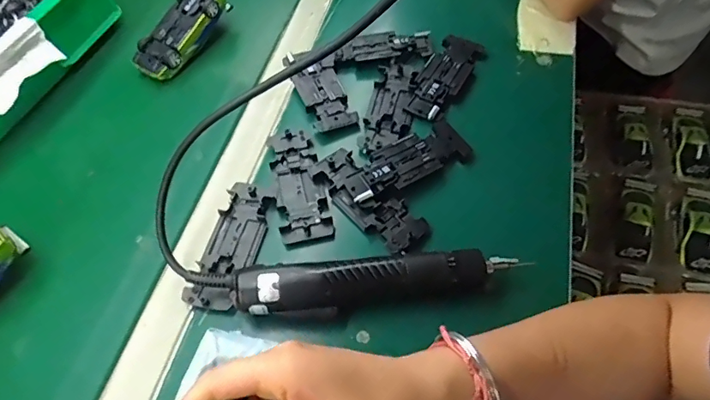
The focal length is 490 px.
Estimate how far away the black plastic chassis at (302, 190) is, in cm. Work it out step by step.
Edges: (286, 129), (309, 241)
Physical size across the line of sight ~ 11.1 cm
Size in the image = sqrt((309 - 286)**2 + (241 - 129)**2) = 114 px
Depth = focal length * physical size / size in the image = 490 * 11.1 / 114 = 47.7 cm
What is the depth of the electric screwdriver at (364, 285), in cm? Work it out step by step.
Edges: (233, 287), (531, 264)
Physical size across the line of sight ~ 23.8 cm
Size in the image = sqrt((531 - 233)**2 + (287 - 264)**2) = 299 px
Depth = focal length * physical size / size in the image = 490 * 23.8 / 299 = 39.0 cm
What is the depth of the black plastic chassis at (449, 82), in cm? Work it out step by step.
Edges: (471, 41), (412, 113)
Physical size across the line of sight ~ 10.2 cm
Size in the image = sqrt((471 - 412)**2 + (113 - 41)**2) = 93 px
Depth = focal length * physical size / size in the image = 490 * 10.2 / 93 = 53.7 cm
